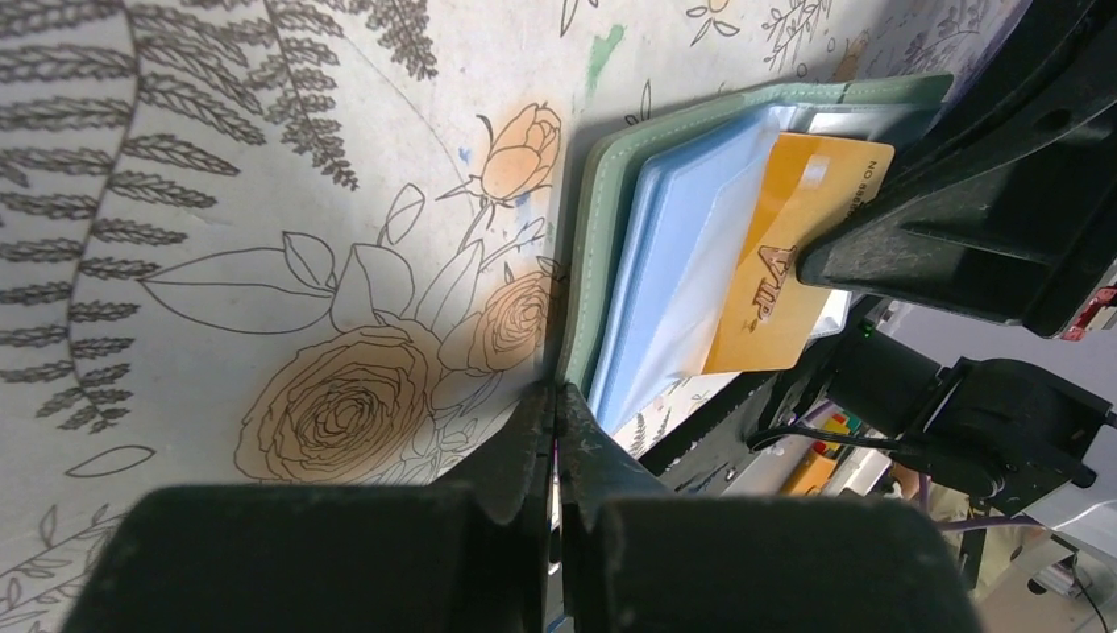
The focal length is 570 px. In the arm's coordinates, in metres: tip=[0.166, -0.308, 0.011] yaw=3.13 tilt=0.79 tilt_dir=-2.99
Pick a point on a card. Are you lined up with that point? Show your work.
Card: at (823, 174)
Spot straight below the gripper: (543, 386)
Error right in the image ≈ 0.098 m
Error up in the image ≈ 0.032 m
Image right, in the arm's axes = (cos(yaw), sin(yaw)) = (cos(3.13), sin(3.13)) = (-1.000, 0.012)
Image up, in the arm's axes = (-sin(yaw), cos(yaw)) = (-0.012, -1.000)
Move = error right × image right + error up × image up = 0.098 × (-1.000, 0.012) + 0.032 × (-0.012, -1.000) = (-0.098, -0.031) m
Target = tip + move = (0.166, -0.308) + (-0.098, -0.031) = (0.068, -0.339) m
Length of the move = √((-0.098)² + (-0.031)²) = 0.103 m
Lined up (within 0.02 m)? 0.103 ≥ 0.02, so no
